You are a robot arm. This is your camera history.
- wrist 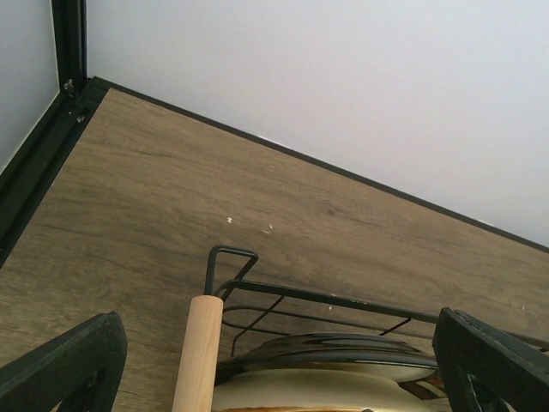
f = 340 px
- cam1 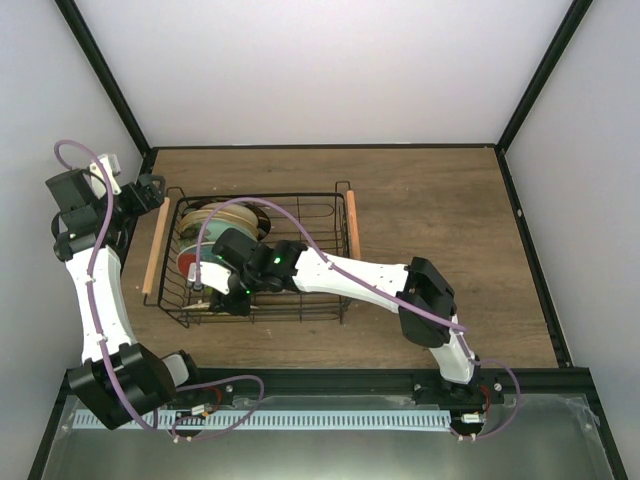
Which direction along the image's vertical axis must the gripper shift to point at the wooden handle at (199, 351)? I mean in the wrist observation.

Down

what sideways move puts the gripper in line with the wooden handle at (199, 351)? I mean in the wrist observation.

Left: 4.1 centimetres

